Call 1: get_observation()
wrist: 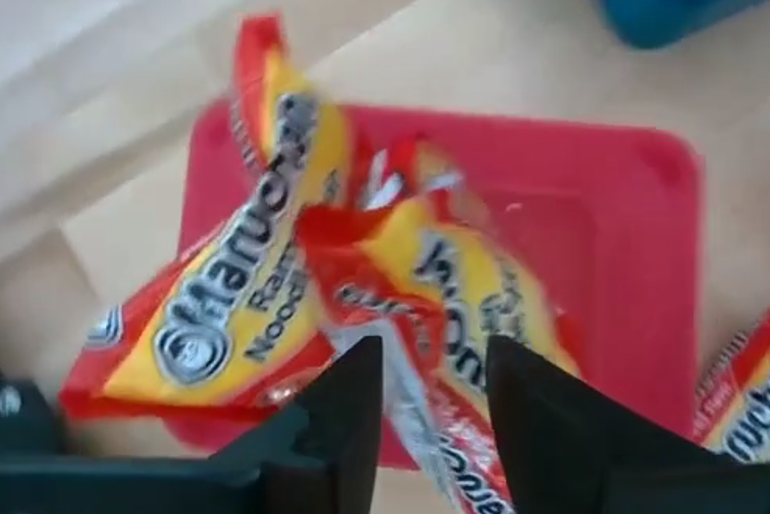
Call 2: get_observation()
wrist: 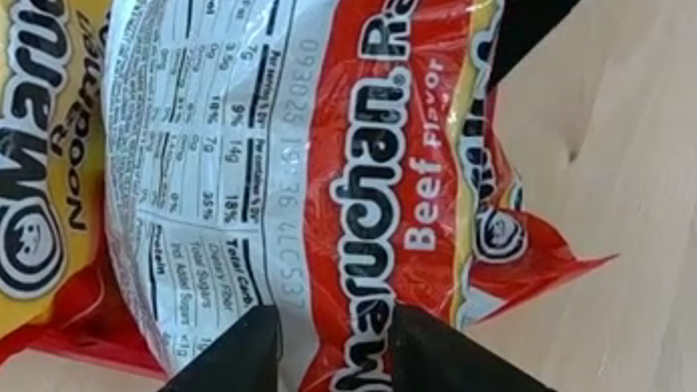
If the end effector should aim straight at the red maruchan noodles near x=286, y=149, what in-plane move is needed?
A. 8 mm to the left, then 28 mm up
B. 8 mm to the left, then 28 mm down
A. 8 mm to the left, then 28 mm up
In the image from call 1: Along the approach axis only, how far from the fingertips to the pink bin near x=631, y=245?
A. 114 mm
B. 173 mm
A. 114 mm
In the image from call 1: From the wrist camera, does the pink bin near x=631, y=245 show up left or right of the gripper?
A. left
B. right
B. right
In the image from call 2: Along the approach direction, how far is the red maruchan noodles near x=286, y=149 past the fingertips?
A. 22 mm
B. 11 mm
B. 11 mm
